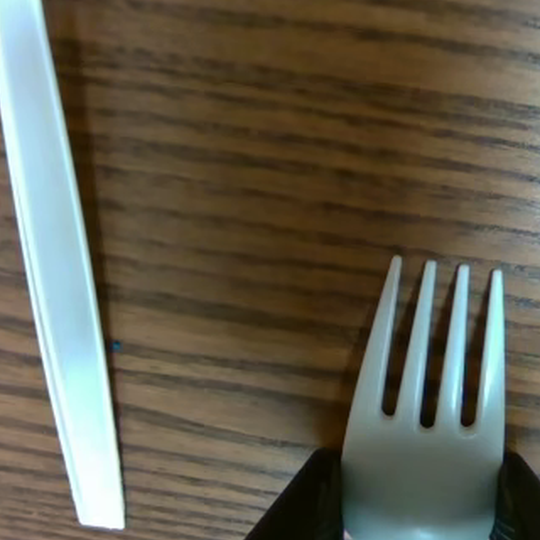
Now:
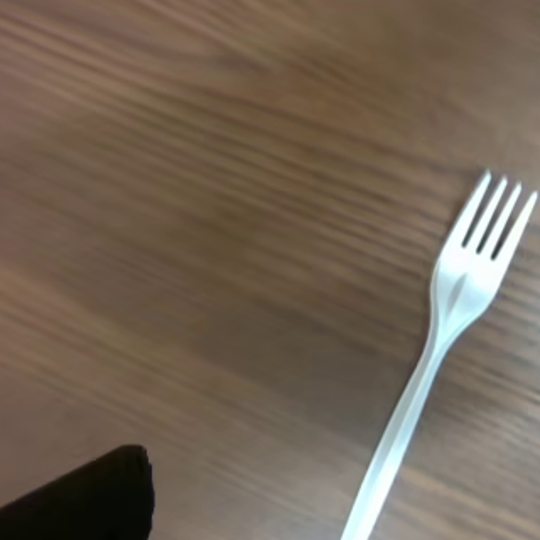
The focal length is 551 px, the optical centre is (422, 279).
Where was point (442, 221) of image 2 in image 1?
out of view
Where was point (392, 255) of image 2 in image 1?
out of view
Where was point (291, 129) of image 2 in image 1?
out of view
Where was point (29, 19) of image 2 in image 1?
out of view
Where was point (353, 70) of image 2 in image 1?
out of view
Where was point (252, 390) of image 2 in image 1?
out of view
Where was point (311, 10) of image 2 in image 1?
out of view
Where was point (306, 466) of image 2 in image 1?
out of view
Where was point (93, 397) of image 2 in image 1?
out of view
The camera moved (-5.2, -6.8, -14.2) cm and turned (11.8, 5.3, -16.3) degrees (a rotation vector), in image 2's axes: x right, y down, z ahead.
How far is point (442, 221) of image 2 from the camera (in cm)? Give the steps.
Same point in image 1: out of view, so can't triangulate
Estimated depth ~ 22.0 cm
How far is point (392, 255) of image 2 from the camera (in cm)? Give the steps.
Same point in image 1: out of view, so can't triangulate
Estimated depth ~ 22.2 cm
